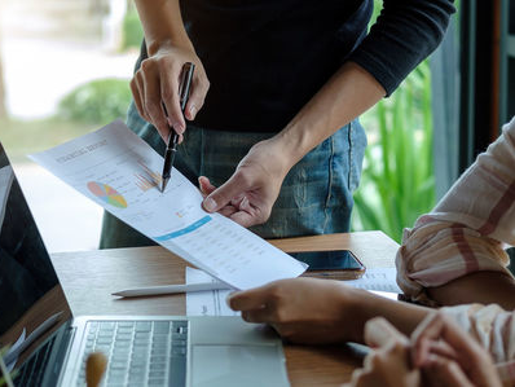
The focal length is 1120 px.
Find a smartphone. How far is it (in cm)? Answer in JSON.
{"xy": [330, 264], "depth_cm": 120.9}
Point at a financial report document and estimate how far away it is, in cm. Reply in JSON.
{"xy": [167, 211], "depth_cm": 117.5}
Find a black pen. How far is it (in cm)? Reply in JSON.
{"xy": [172, 133], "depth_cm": 126.2}
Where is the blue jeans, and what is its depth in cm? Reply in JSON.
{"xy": [299, 188], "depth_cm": 136.1}
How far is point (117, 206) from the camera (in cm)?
114.0
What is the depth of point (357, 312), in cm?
101.7
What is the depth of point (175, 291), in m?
1.17
